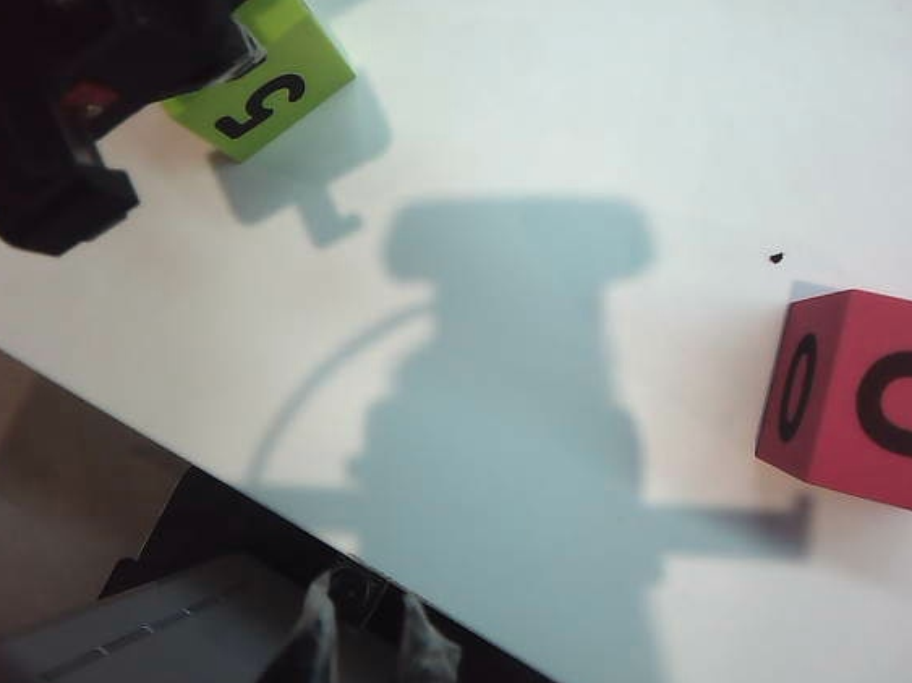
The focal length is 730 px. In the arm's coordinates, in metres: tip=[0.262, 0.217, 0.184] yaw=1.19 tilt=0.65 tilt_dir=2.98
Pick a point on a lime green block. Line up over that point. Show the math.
Lime green block: at (245, 112)
Going straight down, the gripper lands at: (486, 483)
Offset right in the picture: about -0.078 m
Offset up in the picture: about 0.120 m
Picture right, in the arm's axes = (cos(yaw), sin(yaw)) = (cos(1.19), sin(1.19)) = (0.372, 0.928)
Picture up, in the arm's axes = (-sin(yaw), cos(yaw)) = (-0.928, 0.372)
Move = offset right * picture right + offset up * picture up = -0.078 * (0.372, 0.928) + 0.120 * (-0.928, 0.372) = (-0.140, -0.028) m
Goal = tip + move = (0.262, 0.217) + (-0.140, -0.028) = (0.122, 0.189) m
Distance to move = sqrt((-0.140)^2 + (-0.028)^2) = 0.143 m
Lined up already (within 0.02 m)? 0.143 >= 0.02, so no
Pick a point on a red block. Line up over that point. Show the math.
Red block: at (852, 407)
Going straight down, the gripper lands at: (486, 483)
Offset right in the picture: about 0.096 m
Offset up in the picture: about 0.028 m
Picture right, in the arm's axes = (cos(yaw), sin(yaw)) = (cos(1.19), sin(1.19)) = (0.372, 0.928)
Picture up, in the arm's axes = (-sin(yaw), cos(yaw)) = (-0.928, 0.372)
Move = offset right * picture right + offset up * picture up = 0.096 * (0.372, 0.928) + 0.028 * (-0.928, 0.372) = (0.010, 0.100) m
Goal = tip + move = (0.262, 0.217) + (0.010, 0.100) = (0.272, 0.317) m
Distance to move = sqrt(0.010^2 + 0.100^2) = 0.100 m
Lined up already (within 0.02 m)? 0.100 >= 0.02, so no
